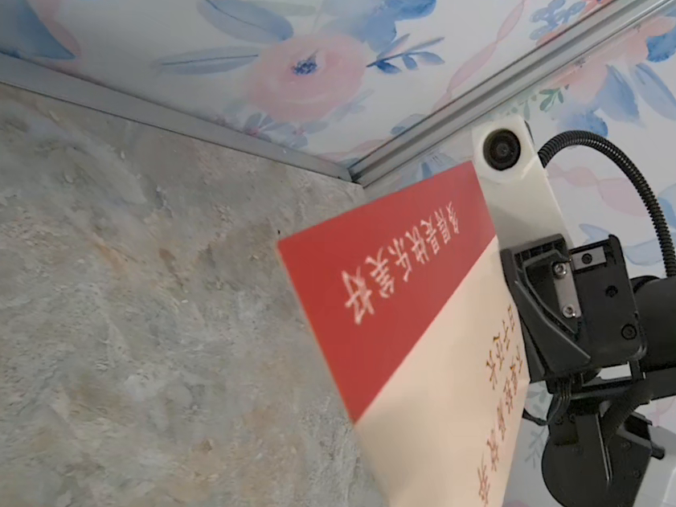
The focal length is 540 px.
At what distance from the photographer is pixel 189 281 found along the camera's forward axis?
422mm

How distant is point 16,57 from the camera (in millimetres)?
415

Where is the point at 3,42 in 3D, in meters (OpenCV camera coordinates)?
(-0.195, -0.123, 0.406)

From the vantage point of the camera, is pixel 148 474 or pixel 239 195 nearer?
pixel 148 474

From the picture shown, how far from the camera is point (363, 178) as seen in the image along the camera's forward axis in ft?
2.506

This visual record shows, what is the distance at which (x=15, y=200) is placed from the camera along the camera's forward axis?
351 millimetres

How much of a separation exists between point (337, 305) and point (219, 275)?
1.202 ft

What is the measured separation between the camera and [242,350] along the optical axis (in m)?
0.430

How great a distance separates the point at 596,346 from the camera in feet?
0.801

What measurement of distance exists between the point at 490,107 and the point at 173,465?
1.791 ft

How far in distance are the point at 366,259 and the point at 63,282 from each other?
286 mm

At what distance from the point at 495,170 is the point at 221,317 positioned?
231 millimetres

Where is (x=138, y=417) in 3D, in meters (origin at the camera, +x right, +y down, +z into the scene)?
(-0.102, 0.085, 0.344)

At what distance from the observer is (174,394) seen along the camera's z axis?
36.9cm

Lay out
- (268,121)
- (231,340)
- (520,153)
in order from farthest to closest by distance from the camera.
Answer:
1. (268,121)
2. (231,340)
3. (520,153)

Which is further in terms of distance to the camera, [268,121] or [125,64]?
[268,121]

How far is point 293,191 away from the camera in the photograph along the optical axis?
59.9 centimetres

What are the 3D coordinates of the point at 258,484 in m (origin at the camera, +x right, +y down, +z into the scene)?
(-0.046, 0.141, 0.384)

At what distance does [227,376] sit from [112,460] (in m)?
0.095

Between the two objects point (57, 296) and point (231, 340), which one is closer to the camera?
point (57, 296)

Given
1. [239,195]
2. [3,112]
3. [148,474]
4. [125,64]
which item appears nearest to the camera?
[148,474]

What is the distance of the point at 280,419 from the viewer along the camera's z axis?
1.406 ft

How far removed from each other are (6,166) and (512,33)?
0.498 meters
